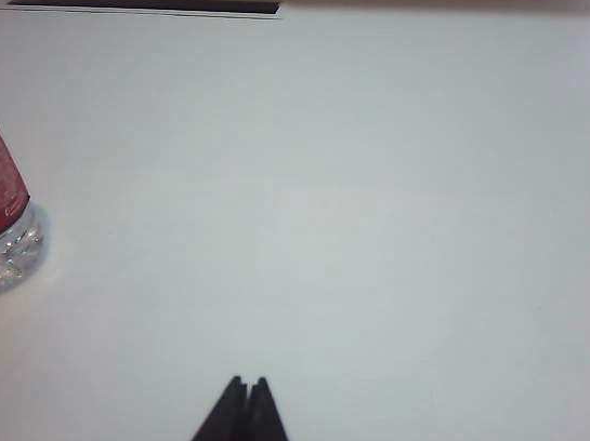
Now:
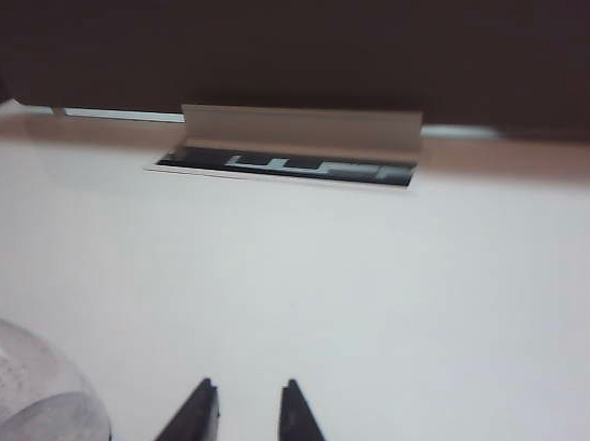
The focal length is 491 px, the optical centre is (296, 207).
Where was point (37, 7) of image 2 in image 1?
out of view
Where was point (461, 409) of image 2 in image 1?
[315, 133]
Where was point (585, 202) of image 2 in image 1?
[427, 19]
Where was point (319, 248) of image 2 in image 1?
[187, 53]
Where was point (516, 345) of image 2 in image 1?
[364, 97]
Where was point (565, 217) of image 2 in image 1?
[410, 28]
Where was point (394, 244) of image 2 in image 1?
[260, 48]
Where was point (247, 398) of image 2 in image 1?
[114, 145]
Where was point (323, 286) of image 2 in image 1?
[191, 76]
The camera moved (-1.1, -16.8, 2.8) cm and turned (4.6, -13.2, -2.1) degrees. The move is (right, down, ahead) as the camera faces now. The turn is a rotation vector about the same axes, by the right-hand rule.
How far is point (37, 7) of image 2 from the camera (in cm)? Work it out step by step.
Match in image 1: out of view, so can't triangulate
Depth by eye: about 83.1 cm
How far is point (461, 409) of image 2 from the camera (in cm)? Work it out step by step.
Match in image 1: (315, 133)
Lens distortion: small
With the camera's turn undone = (315, 133) rotated by (-4.6, 13.2, 2.1) degrees = (433, 174)
Parallax in y = 174 - 409 = -235 px
Pixels from centre = 174 - 207 = -33 px
Depth = (focal length * move down - pixels from centre * move ahead) / parallax = (491 * (-16.8) - (-33) * 2.8) / (-235) = (-8248.8 - (-92.4)) / (-235) = -8156.4 / (-235) = 34.7 cm
